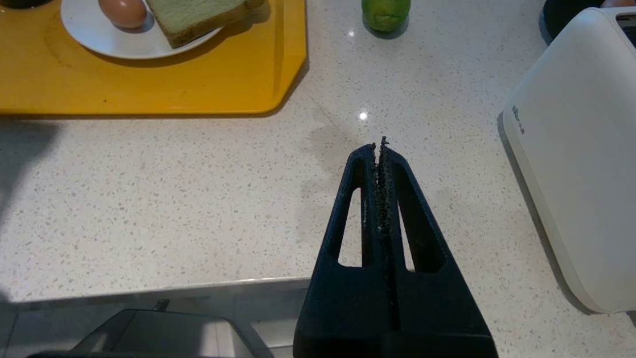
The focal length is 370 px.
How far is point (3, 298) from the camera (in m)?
0.297
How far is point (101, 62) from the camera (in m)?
0.417
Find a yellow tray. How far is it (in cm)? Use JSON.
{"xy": [41, 77], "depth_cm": 40.2}
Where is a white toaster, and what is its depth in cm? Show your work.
Pixel: (603, 114)
Edge pixels: (602, 9), (602, 312)
Size in pixels = 312 - 9 = 303 px
Physical size ≈ 23.7 cm
Depth = focal length · physical size / size in pixels = 370 · 23.7 / 303 = 28.9 cm
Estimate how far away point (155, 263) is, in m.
0.317
